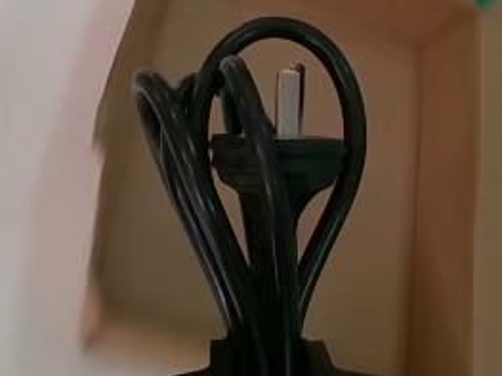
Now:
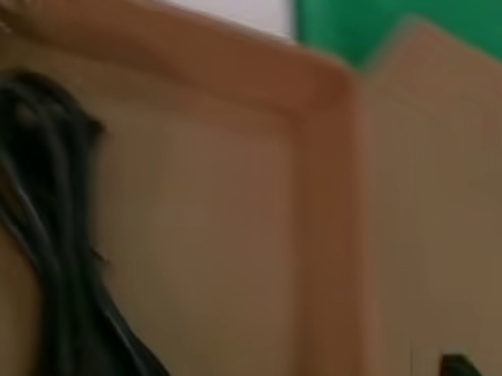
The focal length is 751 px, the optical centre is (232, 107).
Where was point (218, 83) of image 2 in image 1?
[357, 8]
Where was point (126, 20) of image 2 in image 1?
out of view
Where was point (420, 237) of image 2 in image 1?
out of view
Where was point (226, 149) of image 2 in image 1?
[360, 67]
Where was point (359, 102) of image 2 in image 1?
[483, 33]
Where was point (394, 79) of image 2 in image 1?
out of view
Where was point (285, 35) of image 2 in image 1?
out of view
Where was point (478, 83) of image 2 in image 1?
out of view
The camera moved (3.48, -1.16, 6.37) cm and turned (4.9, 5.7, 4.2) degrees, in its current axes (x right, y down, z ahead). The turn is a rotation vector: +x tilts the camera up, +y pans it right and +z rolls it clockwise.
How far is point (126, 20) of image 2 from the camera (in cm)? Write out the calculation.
In image 1: out of view, so can't triangulate
Depth by eye ≈ 36.5 cm
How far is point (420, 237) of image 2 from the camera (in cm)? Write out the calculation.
In image 1: out of view, so can't triangulate
Depth by eye ≈ 36.4 cm
